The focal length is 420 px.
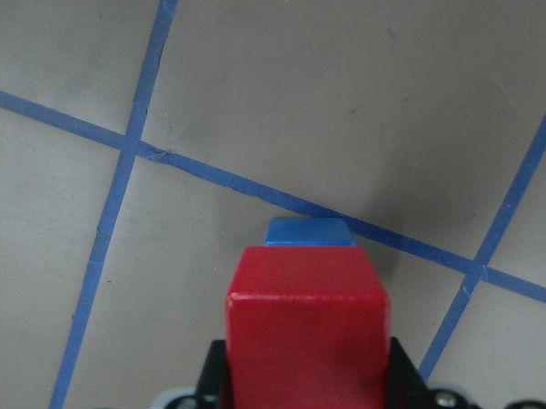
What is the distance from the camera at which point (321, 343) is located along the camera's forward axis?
5.11 inches

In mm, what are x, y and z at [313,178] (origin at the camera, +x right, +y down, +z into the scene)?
(26, -17, 267)

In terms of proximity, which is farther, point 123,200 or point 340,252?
point 123,200

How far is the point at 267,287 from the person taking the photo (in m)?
0.135

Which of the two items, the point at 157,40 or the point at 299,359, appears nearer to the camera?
the point at 299,359

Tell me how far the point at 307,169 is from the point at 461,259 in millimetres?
117

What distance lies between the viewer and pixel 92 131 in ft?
0.873

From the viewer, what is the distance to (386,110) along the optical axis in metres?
0.257

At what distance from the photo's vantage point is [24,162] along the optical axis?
10.72 inches

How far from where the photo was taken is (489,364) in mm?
290

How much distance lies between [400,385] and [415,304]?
0.168 m

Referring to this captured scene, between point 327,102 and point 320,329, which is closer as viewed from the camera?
point 320,329

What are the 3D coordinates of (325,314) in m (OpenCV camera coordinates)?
(0.016, 0.034, 0.129)

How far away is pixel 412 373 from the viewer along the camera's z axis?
126 millimetres

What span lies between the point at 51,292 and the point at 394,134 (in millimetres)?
253

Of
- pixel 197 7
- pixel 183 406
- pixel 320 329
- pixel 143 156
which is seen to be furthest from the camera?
pixel 143 156

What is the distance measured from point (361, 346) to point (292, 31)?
189mm

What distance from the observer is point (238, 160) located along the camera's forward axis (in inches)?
10.50

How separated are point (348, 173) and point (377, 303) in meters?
0.147

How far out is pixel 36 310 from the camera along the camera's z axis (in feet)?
0.968

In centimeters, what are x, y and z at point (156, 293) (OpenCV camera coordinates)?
(-8.0, 6.1, 28.9)

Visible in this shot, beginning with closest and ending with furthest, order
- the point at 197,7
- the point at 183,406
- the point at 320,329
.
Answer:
the point at 183,406, the point at 320,329, the point at 197,7

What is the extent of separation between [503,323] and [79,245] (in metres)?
0.290
